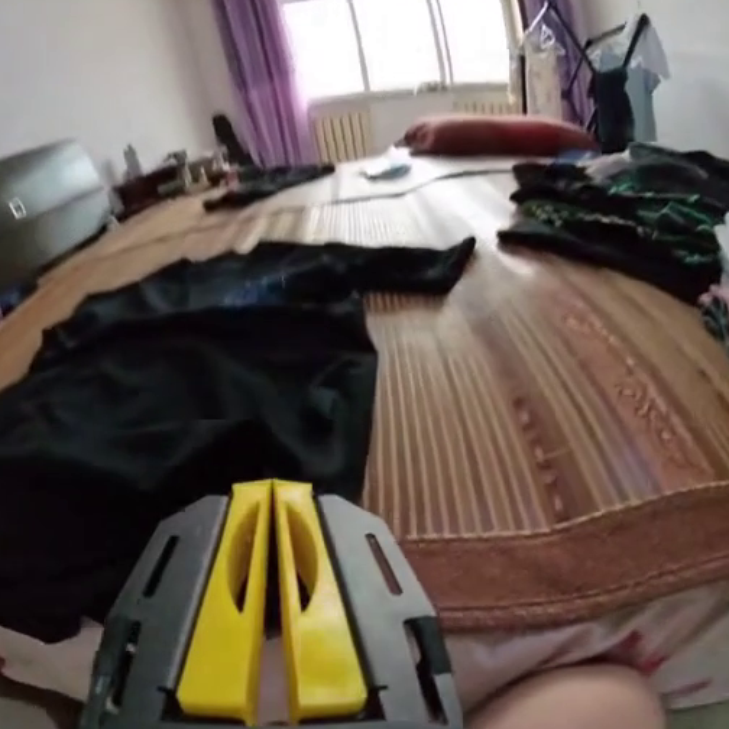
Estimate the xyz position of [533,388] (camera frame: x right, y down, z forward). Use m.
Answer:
(0.181, 0.020, 0.424)

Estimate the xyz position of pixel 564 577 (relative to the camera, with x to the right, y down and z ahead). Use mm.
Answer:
(154, 146, 257)

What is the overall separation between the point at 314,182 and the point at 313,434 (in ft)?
5.18

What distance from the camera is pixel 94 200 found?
2.25 metres

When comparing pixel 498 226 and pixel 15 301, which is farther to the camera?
pixel 15 301

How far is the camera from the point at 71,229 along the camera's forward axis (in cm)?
199.9

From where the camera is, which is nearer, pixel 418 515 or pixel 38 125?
pixel 418 515

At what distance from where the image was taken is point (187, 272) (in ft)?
3.01

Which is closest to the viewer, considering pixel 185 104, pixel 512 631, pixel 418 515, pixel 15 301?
pixel 512 631

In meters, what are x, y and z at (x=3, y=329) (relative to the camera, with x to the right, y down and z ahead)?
(-1.107, -0.165, 0.941)

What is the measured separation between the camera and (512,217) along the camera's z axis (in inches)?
33.78

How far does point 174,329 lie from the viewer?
0.65m

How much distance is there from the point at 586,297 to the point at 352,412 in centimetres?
37.6

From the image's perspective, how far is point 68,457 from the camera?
1.297 feet

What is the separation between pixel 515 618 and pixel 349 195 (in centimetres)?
134.0

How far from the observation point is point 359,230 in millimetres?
989

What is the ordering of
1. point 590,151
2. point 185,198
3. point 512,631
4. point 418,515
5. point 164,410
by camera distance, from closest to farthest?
point 512,631 → point 418,515 → point 164,410 → point 590,151 → point 185,198

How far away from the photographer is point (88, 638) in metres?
0.27

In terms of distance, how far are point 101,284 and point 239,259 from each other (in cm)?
49.5

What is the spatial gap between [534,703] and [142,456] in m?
0.44

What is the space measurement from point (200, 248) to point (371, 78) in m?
4.87

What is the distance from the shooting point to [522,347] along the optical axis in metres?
0.48

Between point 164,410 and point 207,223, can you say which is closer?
point 164,410
